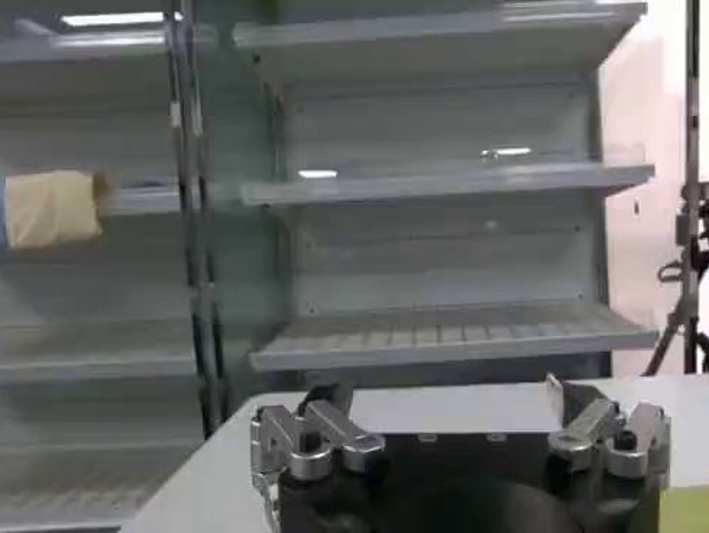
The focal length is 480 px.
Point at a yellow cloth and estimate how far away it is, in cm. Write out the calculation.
Location: (51, 200)
Edge pixels: (5, 215), (97, 203)
Size in pixels = sqrt((97 - 5)^2 + (215 - 203)^2) = 93 px
True size: about 19.2 cm
Depth = focal length * true size / size in pixels = 480 * 19.2 / 93 = 99.1 cm
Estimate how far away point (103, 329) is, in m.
1.316
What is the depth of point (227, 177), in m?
1.011
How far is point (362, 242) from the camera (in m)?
1.382
